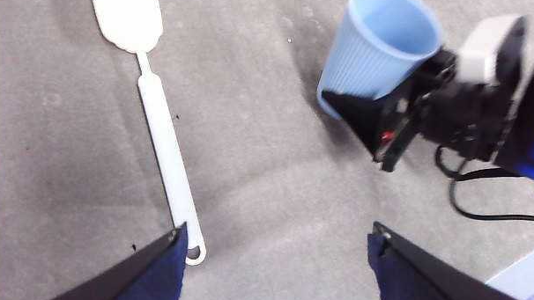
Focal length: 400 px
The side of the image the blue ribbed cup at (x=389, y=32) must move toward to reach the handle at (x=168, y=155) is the left.
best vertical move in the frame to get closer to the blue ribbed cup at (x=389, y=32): up
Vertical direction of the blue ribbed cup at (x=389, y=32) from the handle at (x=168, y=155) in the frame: up
